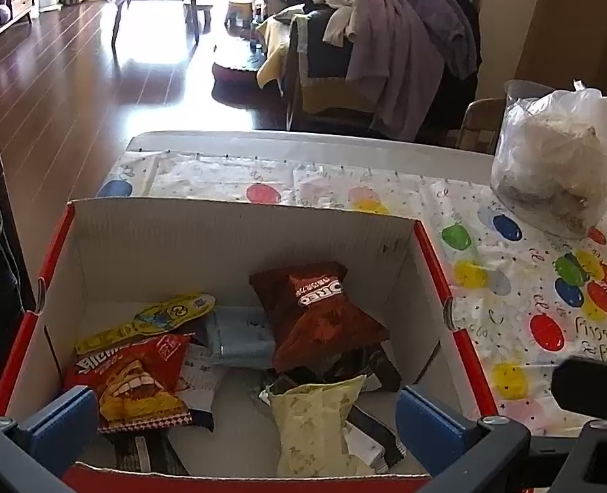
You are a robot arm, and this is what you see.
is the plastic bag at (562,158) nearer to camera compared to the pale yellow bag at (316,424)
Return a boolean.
False
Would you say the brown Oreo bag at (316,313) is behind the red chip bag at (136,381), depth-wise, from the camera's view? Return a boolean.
True
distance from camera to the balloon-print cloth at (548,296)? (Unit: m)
Around 0.516 meters.
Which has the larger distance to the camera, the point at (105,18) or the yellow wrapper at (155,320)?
The point at (105,18).
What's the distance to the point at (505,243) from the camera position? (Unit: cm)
Around 57.7 centimeters.
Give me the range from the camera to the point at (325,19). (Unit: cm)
Around 187.5 centimeters.
